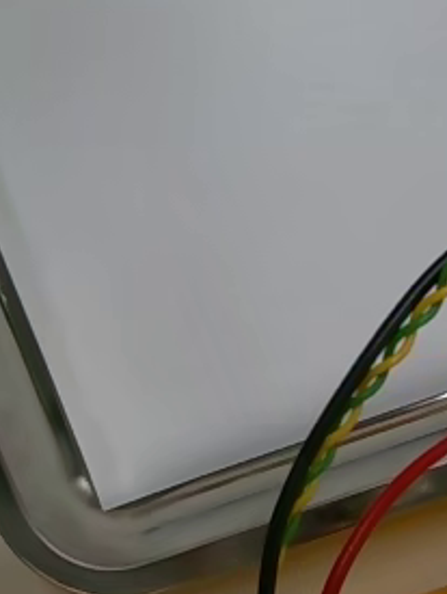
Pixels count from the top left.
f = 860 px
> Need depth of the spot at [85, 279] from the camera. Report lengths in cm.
Estimated at 27 cm.
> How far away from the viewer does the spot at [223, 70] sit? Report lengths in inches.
Estimated at 10 in.
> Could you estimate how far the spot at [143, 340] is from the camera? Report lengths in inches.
About 11 in from the camera.
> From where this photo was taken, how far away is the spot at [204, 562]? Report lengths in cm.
Close to 25 cm.
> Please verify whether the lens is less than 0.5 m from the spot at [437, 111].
Yep.
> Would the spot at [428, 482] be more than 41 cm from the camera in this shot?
Nope.
